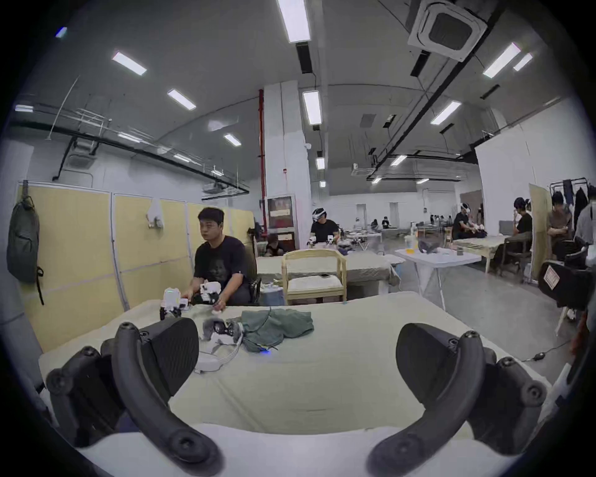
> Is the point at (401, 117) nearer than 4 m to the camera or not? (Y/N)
N.
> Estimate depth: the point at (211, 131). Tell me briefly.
Approximately 5.03 m.
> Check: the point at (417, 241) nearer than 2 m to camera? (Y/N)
Y.
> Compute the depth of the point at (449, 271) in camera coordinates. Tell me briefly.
2.48 m, roughly.
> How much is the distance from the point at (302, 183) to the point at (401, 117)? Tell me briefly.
Around 5.52 m.
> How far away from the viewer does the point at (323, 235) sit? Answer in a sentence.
The depth is 3.22 m.
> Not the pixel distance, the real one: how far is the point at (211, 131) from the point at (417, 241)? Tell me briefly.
Close to 6.73 m.
